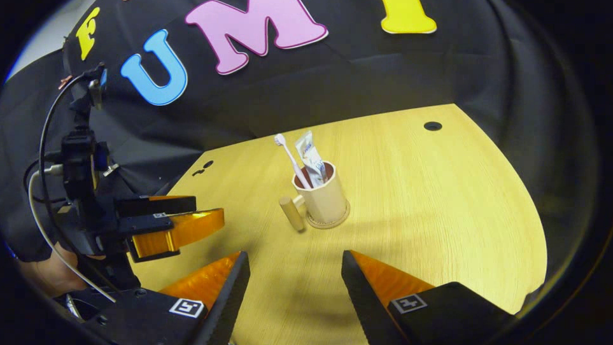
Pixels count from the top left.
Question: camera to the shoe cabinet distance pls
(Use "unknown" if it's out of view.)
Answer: unknown

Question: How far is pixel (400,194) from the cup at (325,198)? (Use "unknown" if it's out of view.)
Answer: 14.8 centimeters

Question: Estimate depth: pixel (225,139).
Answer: 77.7 centimeters

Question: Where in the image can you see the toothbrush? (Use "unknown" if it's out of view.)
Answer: (300,175)

